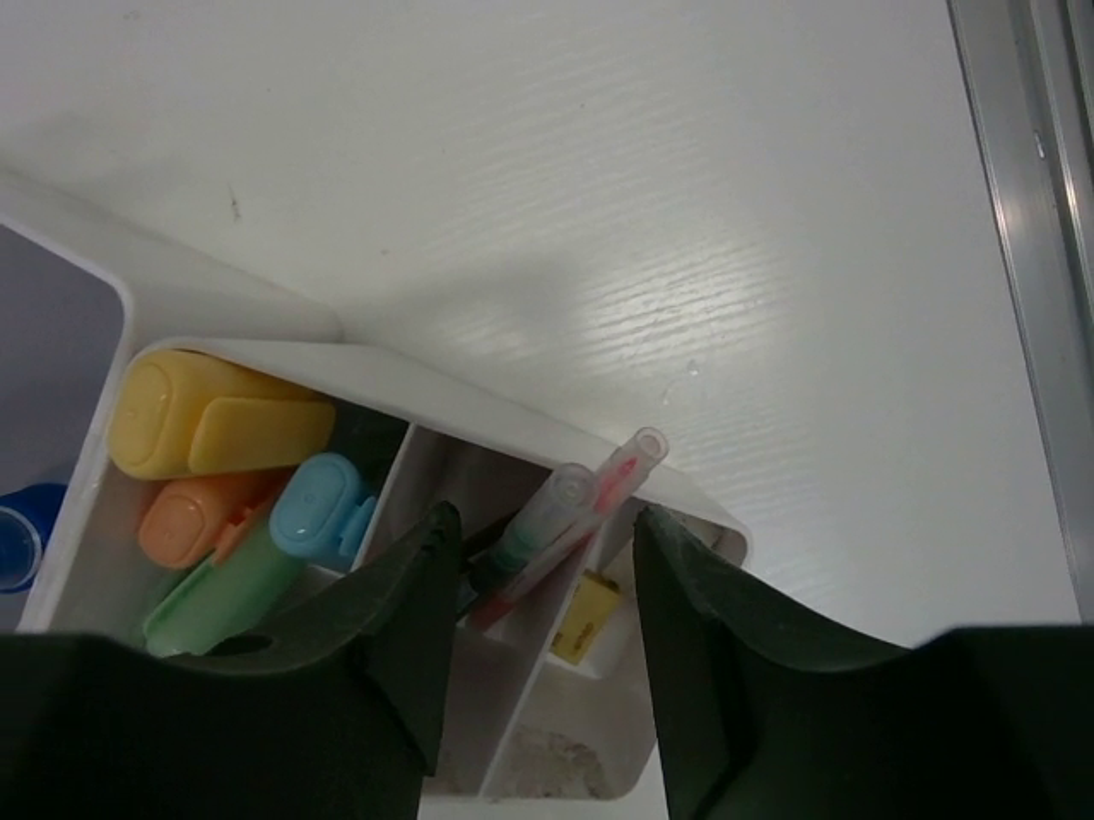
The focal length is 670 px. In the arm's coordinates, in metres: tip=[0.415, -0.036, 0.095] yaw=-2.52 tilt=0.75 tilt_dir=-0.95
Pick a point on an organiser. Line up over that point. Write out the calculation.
Organiser: at (605, 735)
Going straight down, the gripper lands at: (546, 513)
Gap right in the picture ≈ 0.017 m
Gap up in the picture ≈ -0.084 m
Picture right, in the arm's axes = (cos(yaw), sin(yaw)) = (cos(-2.52), sin(-2.52)) = (-0.813, -0.582)
Picture up, in the arm's axes = (-sin(yaw), cos(yaw)) = (0.582, -0.813)
Move = gap right * picture right + gap up * picture up = 0.017 * (-0.813, -0.582) + (-0.084) * (0.582, -0.813) = (-0.063, 0.058) m
Target = tip + move = (0.415, -0.036) + (-0.063, 0.058) = (0.352, 0.022) m
Distance to move = sqrt((-0.063)^2 + 0.058^2) = 0.086 m
Lined up before the move (within 0.02 m)? 0.086 >= 0.02, so no
